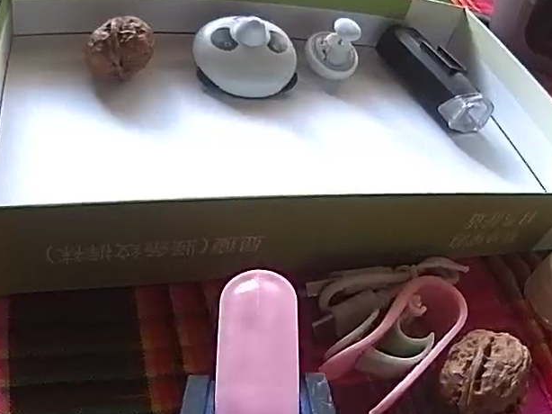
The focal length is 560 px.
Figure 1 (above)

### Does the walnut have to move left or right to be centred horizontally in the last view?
right

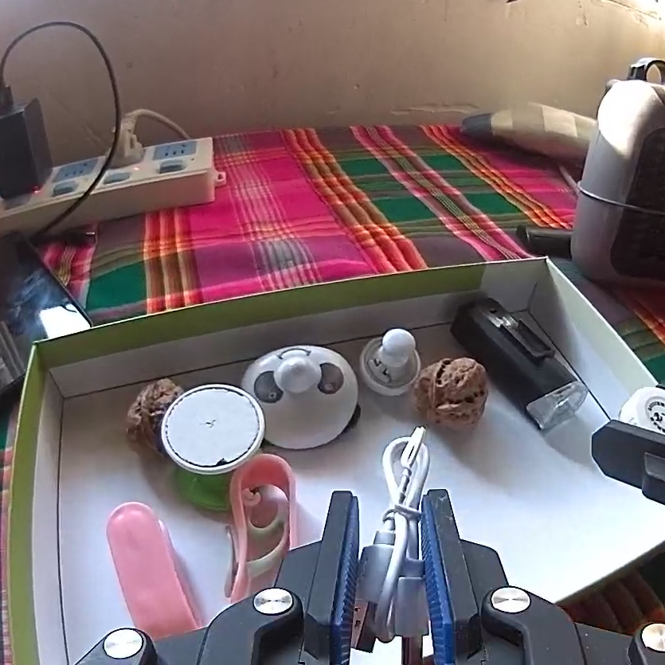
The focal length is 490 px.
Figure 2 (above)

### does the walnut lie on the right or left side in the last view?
right

